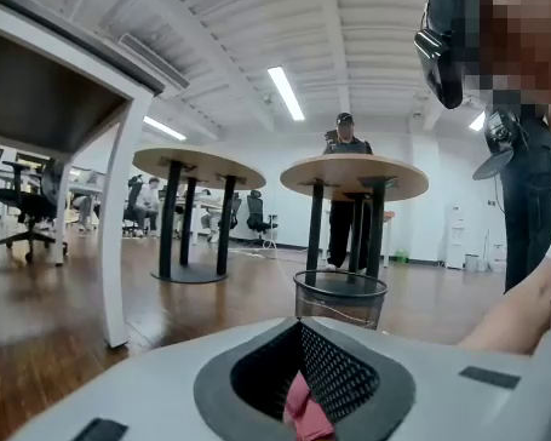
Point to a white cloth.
I can't see the white cloth here.
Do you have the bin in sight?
yes
